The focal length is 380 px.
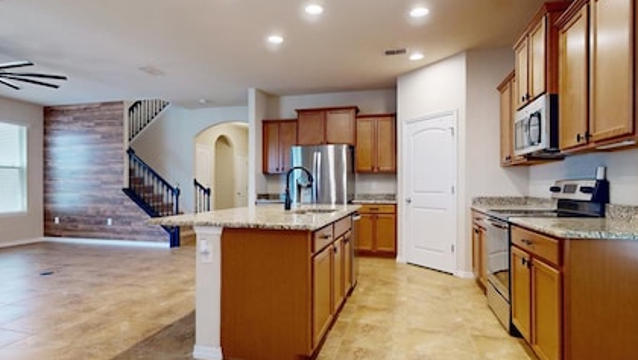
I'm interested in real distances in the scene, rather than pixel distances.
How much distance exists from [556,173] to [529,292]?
166 cm

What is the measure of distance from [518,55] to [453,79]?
138 cm

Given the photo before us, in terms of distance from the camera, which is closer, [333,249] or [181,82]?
[333,249]

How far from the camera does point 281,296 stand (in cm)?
229

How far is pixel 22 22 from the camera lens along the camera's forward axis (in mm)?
3534

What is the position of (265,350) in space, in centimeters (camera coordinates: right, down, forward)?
(-34, 105, 231)

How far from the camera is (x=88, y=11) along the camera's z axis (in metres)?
3.34

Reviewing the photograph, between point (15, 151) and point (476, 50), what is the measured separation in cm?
817

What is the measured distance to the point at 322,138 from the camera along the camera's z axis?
6.19 metres

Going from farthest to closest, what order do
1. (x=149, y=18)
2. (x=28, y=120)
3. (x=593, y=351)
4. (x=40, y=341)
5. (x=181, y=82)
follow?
(x=28, y=120) > (x=181, y=82) > (x=149, y=18) > (x=40, y=341) > (x=593, y=351)

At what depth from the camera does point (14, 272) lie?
15.5ft

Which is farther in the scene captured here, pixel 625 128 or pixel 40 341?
pixel 40 341

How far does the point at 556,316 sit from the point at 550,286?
0.54ft

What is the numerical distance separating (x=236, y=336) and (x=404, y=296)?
6.45 ft

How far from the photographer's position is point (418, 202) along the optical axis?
516cm

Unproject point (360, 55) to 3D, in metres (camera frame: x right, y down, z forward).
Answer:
(0.49, -1.50, 4.62)

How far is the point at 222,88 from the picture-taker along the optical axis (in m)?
6.27

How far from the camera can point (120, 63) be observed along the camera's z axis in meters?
4.81

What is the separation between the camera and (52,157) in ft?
24.6

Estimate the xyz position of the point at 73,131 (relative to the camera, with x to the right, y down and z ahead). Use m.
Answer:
(-4.96, -0.97, 7.46)

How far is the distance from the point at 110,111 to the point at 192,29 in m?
4.57

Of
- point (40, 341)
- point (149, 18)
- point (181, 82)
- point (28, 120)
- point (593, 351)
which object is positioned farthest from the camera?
point (28, 120)
